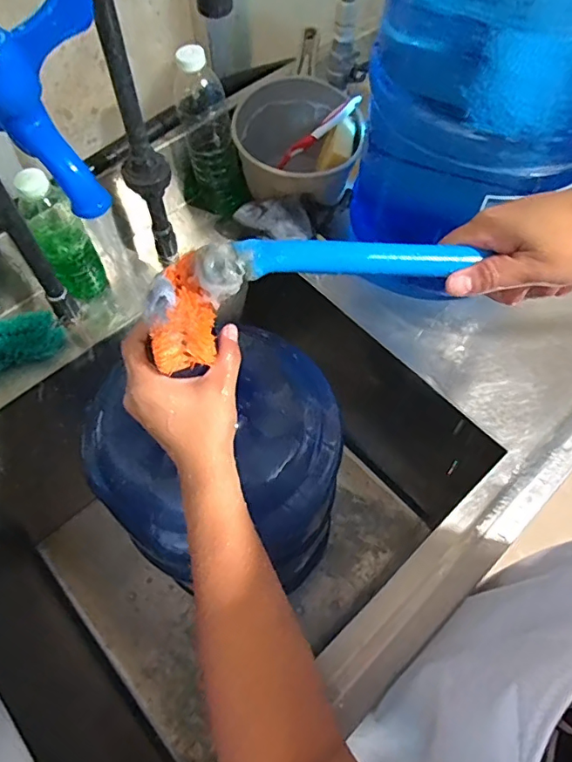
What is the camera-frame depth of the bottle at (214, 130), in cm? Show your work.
Opposite edges: (185, 45), (225, 217)
Real size parallel to the image plane ≈ 22.5 cm
Apparent size = √((225 − 185)² + (217 − 45)²) = 177 px
Focal length ≈ 500 px
Depth = focal length × real size / apparent size = 500 × 22.5 / 177 = 63.6 cm
